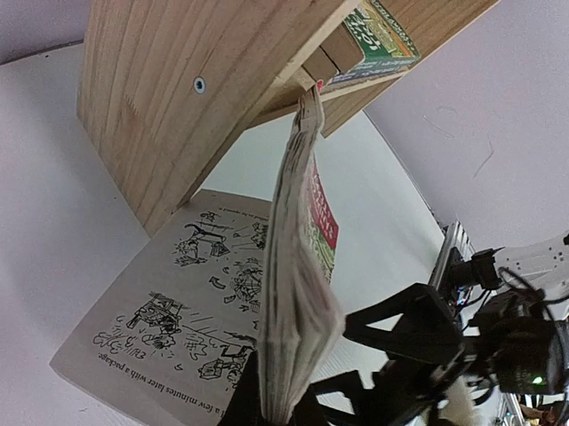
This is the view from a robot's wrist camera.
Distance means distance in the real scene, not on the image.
<question>Please determine how far apart point column 462, row 259 and point column 444, row 22 are.</question>
<answer>Around 23.1 in</answer>
<question>Looking at this photo, what's the depth of point column 128, row 19?</question>
<answer>Around 6.8 in</answer>
<question>What's the spatial distance between point column 25, row 240 and point column 128, row 19?</question>
<answer>Around 9.2 in</answer>
<question>Estimate the distance from the camera to point column 49, row 133.</question>
<answer>Around 11.2 in</answer>
<question>What is the true 3D distance from point column 49, row 133 to point column 38, row 89?</question>
<answer>Around 3.1 in</answer>
<question>Say which is nearer to the lens: point column 25, row 240 or point column 38, row 89.</question>
<answer>Point column 25, row 240</answer>
<question>Point column 462, row 259 — depth?</question>
<answer>Around 27.0 in</answer>
